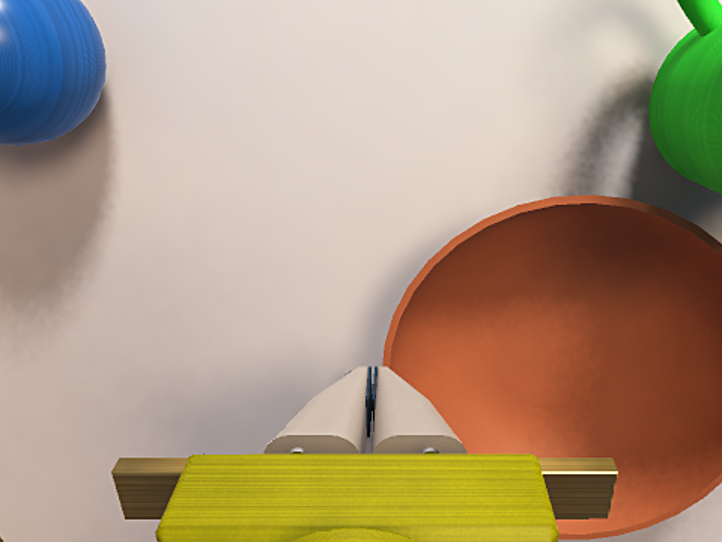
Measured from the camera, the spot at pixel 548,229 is 23.3 centimeters away.
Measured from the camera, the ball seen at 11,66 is 20.3 centimeters away.
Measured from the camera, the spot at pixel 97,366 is 30.7 centimeters away.
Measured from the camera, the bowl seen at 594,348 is 25.6 centimeters away.
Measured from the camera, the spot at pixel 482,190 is 24.7 centimeters away.
